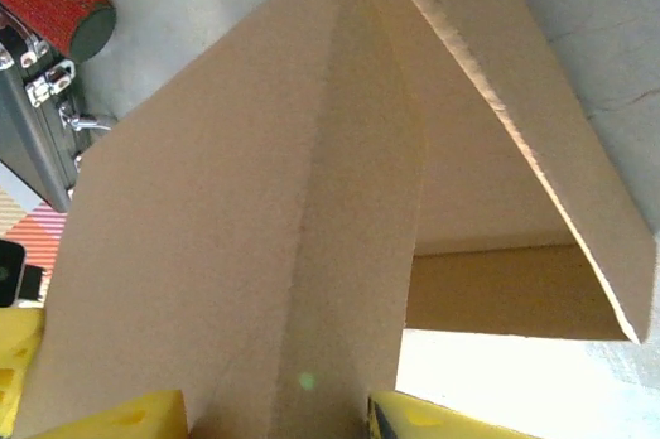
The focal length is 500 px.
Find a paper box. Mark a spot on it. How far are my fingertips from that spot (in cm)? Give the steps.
Where the fingertips would meet: at (275, 416), depth ≈ 9.3 cm
Paper box: at (362, 124), depth ≈ 10.7 cm
Ahead = object depth − fingertip depth = 10.7 − 9.3 = 1.4 cm
Right of the fingertips ≈ 1.9 cm
Down from the fingertips ≈ -5.8 cm
Total distance = √(ahead² + right² + down²) = √(1.4² + 1.9² + (-5.8)²) = 6.3 cm
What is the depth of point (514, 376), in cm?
29.8
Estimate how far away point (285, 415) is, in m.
0.083
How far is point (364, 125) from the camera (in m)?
0.108
